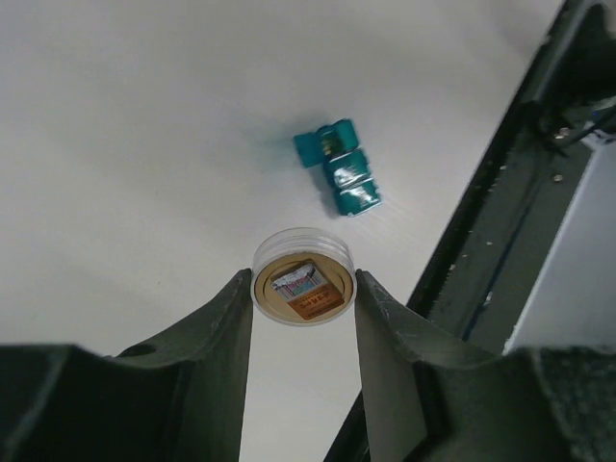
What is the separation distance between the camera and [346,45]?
36.9 cm

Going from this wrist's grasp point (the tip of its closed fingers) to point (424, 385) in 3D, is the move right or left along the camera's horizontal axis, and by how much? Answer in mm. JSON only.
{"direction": "right", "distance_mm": 20}

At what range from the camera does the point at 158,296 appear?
12.52 inches

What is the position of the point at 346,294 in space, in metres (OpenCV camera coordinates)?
(0.014, 0.023, 0.144)

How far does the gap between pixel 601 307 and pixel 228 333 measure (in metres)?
0.580

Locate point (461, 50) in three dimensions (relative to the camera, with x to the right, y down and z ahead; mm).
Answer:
(168, -205, 416)

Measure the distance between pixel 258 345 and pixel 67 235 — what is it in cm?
18.4

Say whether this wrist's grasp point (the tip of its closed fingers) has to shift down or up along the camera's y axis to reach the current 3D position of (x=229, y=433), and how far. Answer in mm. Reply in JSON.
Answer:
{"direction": "down", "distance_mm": 35}

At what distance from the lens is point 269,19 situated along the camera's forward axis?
34.3 centimetres

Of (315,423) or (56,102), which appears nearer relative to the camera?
(56,102)

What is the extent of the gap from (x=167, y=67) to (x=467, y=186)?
33.1cm

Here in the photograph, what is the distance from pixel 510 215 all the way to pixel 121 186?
0.415 meters

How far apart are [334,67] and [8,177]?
29.1 cm

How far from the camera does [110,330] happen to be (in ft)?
1.004

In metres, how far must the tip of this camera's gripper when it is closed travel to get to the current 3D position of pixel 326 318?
0.018

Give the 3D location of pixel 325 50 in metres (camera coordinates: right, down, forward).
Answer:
(0.014, -0.178, 0.362)

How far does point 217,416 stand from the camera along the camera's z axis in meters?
0.086

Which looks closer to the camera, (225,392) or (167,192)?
(225,392)

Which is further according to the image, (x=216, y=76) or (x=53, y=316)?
(x=216, y=76)

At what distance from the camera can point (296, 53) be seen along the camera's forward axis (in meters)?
0.353

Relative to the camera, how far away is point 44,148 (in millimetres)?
288

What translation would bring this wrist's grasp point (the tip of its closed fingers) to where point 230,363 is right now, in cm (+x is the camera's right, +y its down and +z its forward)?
(-2.0, 1.7, -5.0)

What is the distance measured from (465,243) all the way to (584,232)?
0.195m

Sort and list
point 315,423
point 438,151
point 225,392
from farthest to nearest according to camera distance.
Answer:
point 438,151 → point 315,423 → point 225,392

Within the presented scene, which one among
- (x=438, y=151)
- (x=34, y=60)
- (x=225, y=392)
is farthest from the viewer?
(x=438, y=151)

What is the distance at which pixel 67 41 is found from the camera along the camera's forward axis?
29.1 cm

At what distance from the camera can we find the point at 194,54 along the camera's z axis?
32.3 centimetres
